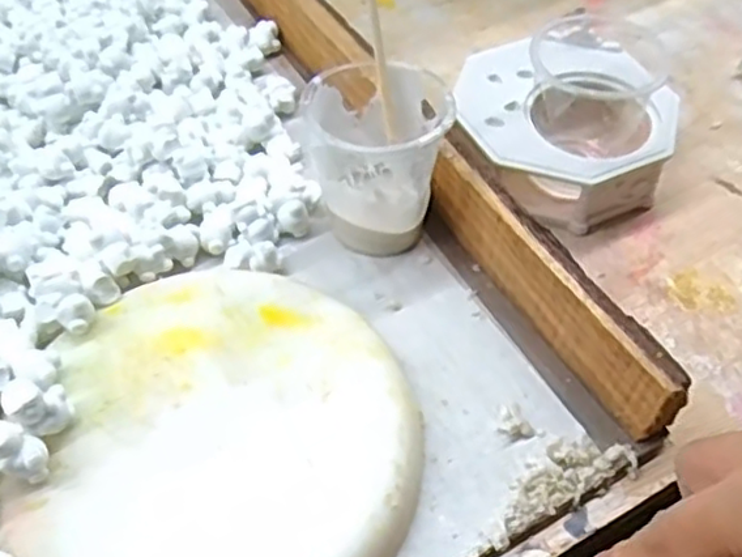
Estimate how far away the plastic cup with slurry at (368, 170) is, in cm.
37.1
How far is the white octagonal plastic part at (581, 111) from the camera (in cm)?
42.7
